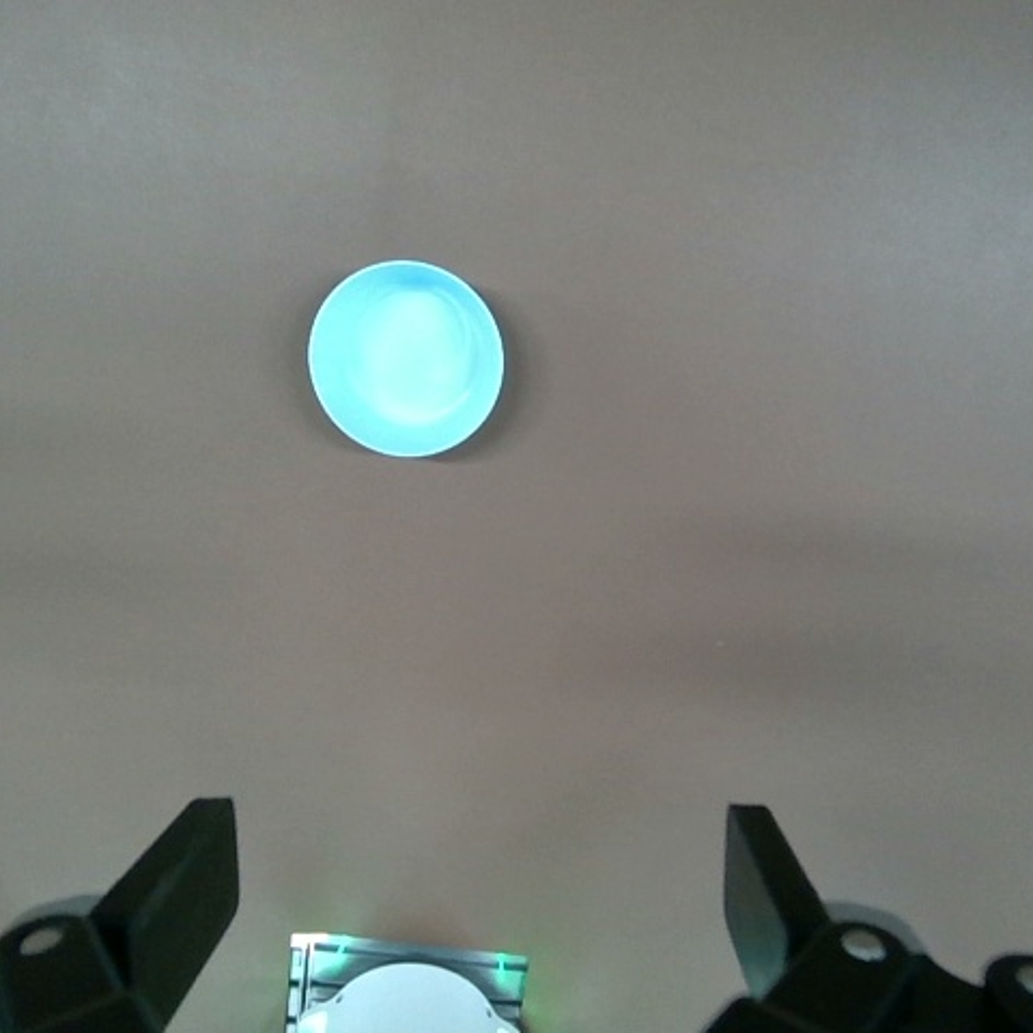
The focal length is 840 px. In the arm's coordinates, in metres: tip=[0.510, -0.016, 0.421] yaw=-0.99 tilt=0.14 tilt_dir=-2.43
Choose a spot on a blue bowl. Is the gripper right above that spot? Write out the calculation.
Blue bowl: pixel (405, 356)
Where the gripper would land: (509, 453)
Error right in the image ~ -0.067 m
Error up in the image ~ 0.067 m
Image right, in the arm's axes = (cos(yaw), sin(yaw)) = (cos(-0.99), sin(-0.99)) = (0.549, -0.836)
Image up, in the arm's axes = (-sin(yaw), cos(yaw)) = (0.836, 0.549)
Move = error right * image right + error up * image up = -0.067 * (0.549, -0.836) + 0.067 * (0.836, 0.549) = (0.019, 0.093) m
Target = tip + move = (0.510, -0.016) + (0.019, 0.093) = (0.529, 0.077) m
Distance to move = sqrt(0.019**2 + 0.093**2) = 0.095 m
Lined up (within 0.02 m)? 0.095 >= 0.02, so no
